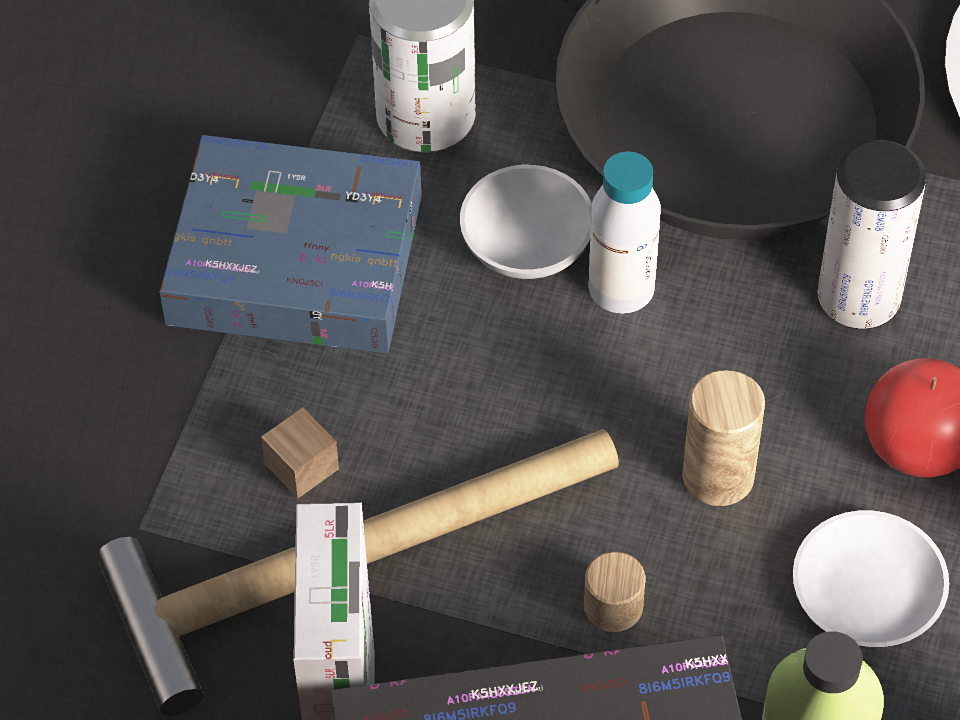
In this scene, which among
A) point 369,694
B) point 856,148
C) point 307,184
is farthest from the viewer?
point 307,184

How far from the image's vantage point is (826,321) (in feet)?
5.80

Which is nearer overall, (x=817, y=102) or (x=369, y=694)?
(x=369, y=694)

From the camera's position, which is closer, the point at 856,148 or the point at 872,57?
the point at 856,148

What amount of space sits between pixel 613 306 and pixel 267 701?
0.34 metres

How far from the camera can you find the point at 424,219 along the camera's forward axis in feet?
5.96

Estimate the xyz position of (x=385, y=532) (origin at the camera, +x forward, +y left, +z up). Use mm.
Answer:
(1659, 56, -102)

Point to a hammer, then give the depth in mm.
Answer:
(275, 572), 1644 mm

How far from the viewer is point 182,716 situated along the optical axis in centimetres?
162.2

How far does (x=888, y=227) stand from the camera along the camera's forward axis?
167.0cm

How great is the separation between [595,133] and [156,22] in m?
0.32

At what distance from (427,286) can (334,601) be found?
369 millimetres

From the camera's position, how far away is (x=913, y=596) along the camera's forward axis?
5.431 ft

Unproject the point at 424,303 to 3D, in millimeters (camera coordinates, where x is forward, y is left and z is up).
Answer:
(1779, 35, 36)

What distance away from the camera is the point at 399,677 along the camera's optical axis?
1.64 metres

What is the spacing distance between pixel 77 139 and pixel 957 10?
598 mm

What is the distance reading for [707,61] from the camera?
74.06 inches

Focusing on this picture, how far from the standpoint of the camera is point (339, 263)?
1.75 metres
